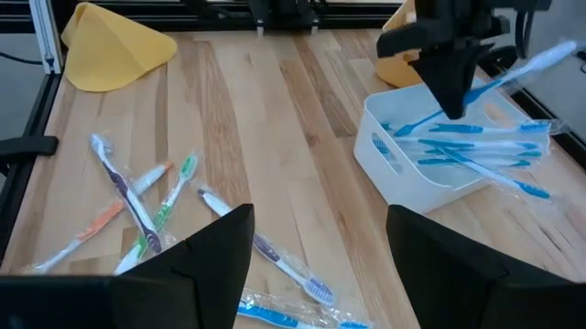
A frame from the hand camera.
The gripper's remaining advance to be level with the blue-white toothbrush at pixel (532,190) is 17.3 cm.
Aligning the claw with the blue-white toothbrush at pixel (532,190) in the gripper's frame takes 23.0 cm to the right and 7.2 cm down.
